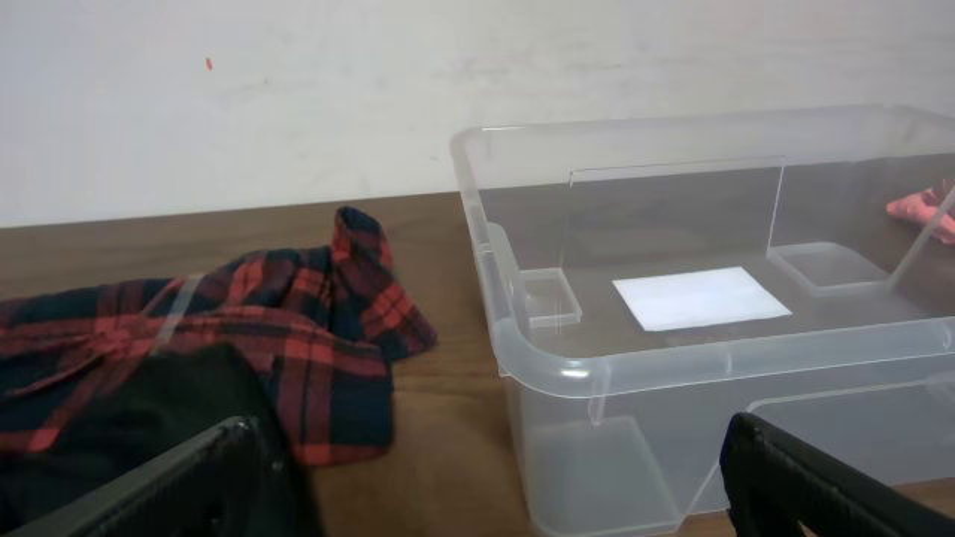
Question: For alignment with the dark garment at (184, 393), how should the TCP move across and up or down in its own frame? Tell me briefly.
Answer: It's 0.155 m left and 0.096 m down.

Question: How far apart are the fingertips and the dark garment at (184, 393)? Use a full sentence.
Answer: The dark garment at (184, 393) sits 0.222 m from the gripper's fingertips.

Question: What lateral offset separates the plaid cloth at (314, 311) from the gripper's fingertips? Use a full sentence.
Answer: The lateral move that lines the hand up with the plaid cloth is 0.117 m left.

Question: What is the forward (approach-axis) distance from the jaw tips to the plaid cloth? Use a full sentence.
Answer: Along the tool axis, the plaid cloth sits beyond the tool tip by 0.220 m.

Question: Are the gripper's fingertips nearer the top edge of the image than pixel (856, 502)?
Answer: Yes.

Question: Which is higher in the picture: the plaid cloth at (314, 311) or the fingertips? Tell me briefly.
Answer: The plaid cloth at (314, 311) is higher in the picture.

